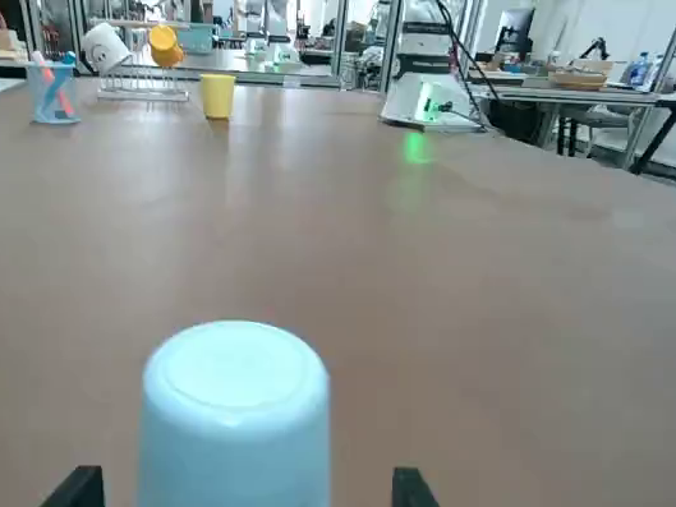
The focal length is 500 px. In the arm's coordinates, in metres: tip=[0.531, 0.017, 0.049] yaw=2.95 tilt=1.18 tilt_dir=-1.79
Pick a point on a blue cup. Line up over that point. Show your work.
Blue cup: pixel (237, 462)
Going straight down, the gripper lands at: (250, 474)
Error right in the picture ≈ -0.003 m
Error up in the picture ≈ -0.012 m (as if seen from straight overhead; perspective puts the point's pixel above the landing spot)
Picture right, in the arm's axes = (cos(yaw), sin(yaw)) = (cos(2.95), sin(2.95)) = (-0.982, 0.190)
Picture up, in the arm's axes = (-sin(yaw), cos(yaw)) = (-0.190, -0.982)
Move = error right * picture right + error up * picture up = -0.003 * (-0.982, 0.190) + (-0.012) * (-0.190, -0.982) = (0.005, 0.011) m
Goal = tip + move = (0.531, 0.017) + (0.005, 0.011) = (0.536, 0.028) m
Length of the move = sqrt(0.005^2 + 0.011^2) = 0.012 m
Already lined up (within 0.02 m)? 0.012 < 0.02, so yes
